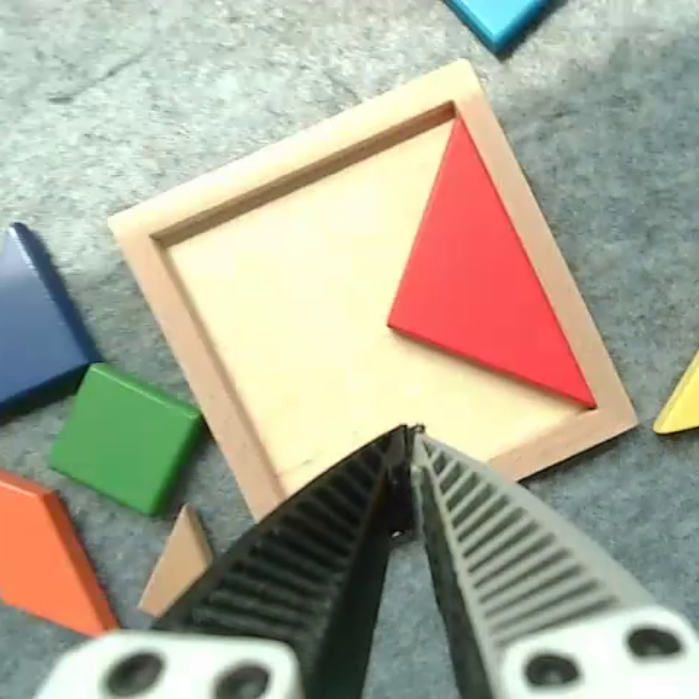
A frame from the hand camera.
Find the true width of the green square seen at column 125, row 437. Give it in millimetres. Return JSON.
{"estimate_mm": 37}
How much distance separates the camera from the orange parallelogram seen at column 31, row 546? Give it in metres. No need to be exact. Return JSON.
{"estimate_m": 0.20}
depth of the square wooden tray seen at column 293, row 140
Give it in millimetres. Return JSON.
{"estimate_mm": 200}
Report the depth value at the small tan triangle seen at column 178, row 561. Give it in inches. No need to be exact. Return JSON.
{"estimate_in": 8}
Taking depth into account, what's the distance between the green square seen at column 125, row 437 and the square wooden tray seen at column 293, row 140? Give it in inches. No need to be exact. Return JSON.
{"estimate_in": 4}
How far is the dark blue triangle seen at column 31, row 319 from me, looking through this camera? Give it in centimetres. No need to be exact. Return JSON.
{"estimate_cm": 20}
